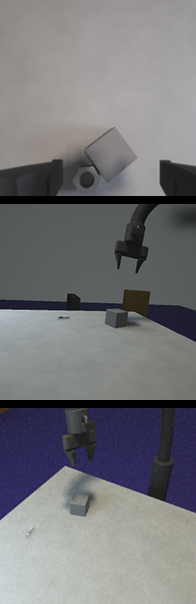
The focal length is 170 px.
In three-dimensional space, how far apart are the nut @ 83,186 and the point at 92,24? Roughly is fine.
=> ~31 centimetres
Estimate depth: the nut @ 83,186. Roughly is fine.
=> ~27 centimetres
What's the depth to the cube @ 111,154? Roughly is fine.
=> ~25 centimetres
Estimate the camera's range to the point at 26,37. Roughly is fine.
=> ~35 centimetres
Please compute the straight-line distance between the point at 86,82 and the cube @ 111,154. Roughly is fine.
=> ~14 centimetres
I'd like to know how much farther the point at 170,4 is than the point at 86,82 from where the camera is. Roughly is fine.
=> ~5 centimetres
If I'm looking through this camera, how far away is the point at 195,40? Roughly is fine.
=> ~36 centimetres
